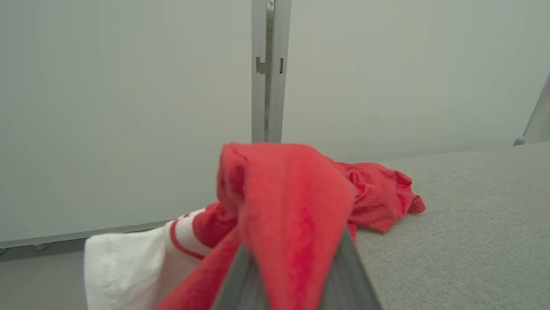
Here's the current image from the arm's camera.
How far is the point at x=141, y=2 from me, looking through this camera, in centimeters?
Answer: roughly 56.2 centimetres
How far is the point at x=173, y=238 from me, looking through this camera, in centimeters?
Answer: roughly 12.3 centimetres
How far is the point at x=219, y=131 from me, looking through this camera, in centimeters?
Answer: roughly 71.5 centimetres
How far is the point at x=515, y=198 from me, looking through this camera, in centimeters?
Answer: roughly 40.2 centimetres
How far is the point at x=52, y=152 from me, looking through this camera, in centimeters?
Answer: roughly 64.0 centimetres
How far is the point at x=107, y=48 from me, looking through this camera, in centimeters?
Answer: roughly 58.3 centimetres
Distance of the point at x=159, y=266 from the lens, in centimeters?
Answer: roughly 12.5 centimetres
